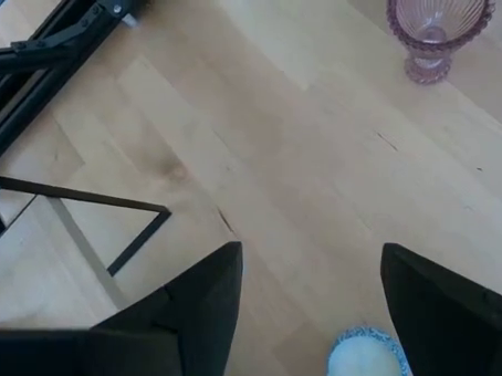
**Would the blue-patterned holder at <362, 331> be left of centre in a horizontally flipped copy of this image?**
yes

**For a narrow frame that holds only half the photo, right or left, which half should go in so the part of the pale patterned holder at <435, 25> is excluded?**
left

